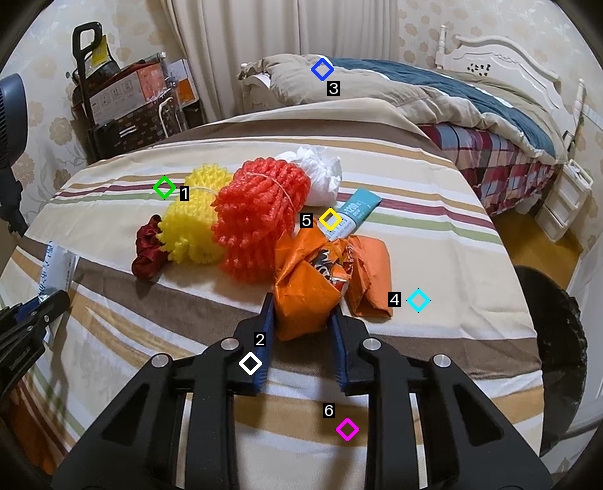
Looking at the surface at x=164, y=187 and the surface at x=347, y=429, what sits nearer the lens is the surface at x=347, y=429.
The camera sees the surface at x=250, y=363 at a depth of 0.068 meters.
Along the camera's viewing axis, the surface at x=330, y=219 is 0.171 meters out.
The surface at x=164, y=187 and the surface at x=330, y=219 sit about 0.201 meters from each other.
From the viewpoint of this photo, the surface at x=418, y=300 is 0.132 meters away.
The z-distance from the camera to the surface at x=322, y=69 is 0.512 meters.
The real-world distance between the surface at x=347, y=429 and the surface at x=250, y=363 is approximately 0.069 meters.
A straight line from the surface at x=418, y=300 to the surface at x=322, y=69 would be 0.642 meters long.
